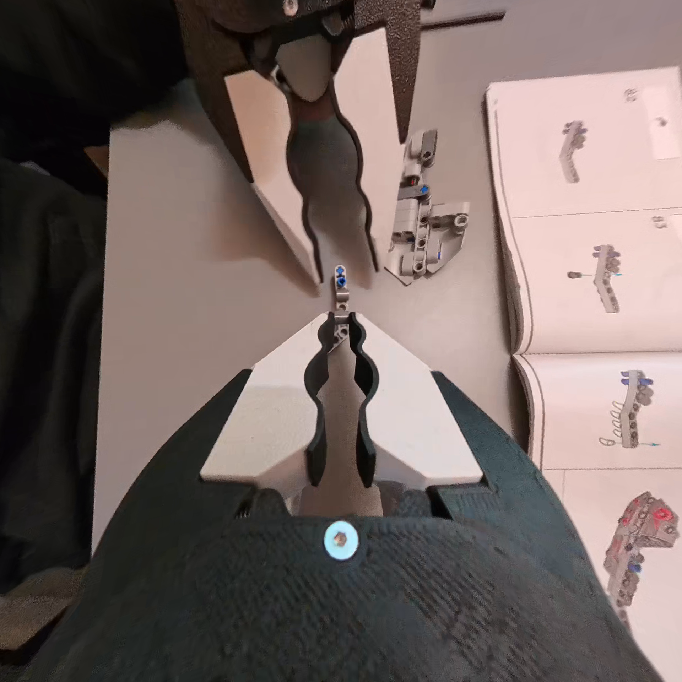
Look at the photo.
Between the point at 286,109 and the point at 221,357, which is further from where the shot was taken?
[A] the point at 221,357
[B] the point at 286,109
A

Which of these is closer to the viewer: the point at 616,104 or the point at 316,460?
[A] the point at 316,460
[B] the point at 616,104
A

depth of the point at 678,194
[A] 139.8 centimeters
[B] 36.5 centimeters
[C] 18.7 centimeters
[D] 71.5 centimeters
C

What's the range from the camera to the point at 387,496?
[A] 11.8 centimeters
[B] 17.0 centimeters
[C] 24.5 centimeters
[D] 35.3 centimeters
B

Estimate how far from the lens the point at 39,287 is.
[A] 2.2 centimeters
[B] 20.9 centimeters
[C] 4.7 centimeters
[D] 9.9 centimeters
B

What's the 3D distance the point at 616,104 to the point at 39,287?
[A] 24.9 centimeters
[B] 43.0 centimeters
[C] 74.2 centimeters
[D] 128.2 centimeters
B

